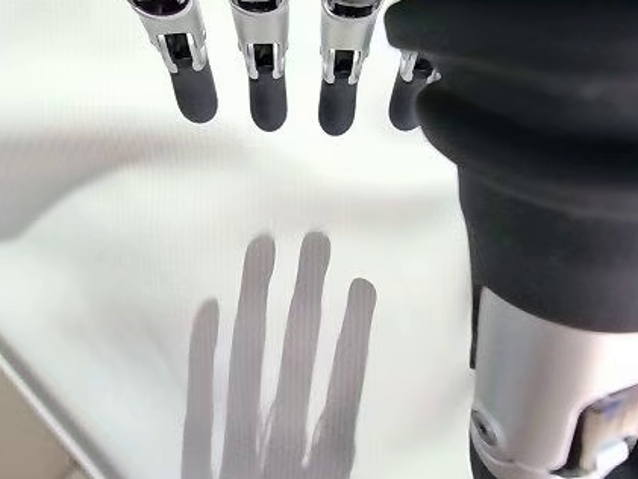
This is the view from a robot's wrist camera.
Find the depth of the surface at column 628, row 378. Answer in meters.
0.071
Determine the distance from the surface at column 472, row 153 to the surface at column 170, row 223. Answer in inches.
6.9
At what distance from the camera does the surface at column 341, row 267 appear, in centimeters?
21.7
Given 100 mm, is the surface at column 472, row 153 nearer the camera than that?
Yep
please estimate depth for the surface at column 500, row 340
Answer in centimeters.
7.6
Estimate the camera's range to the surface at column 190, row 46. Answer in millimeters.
127
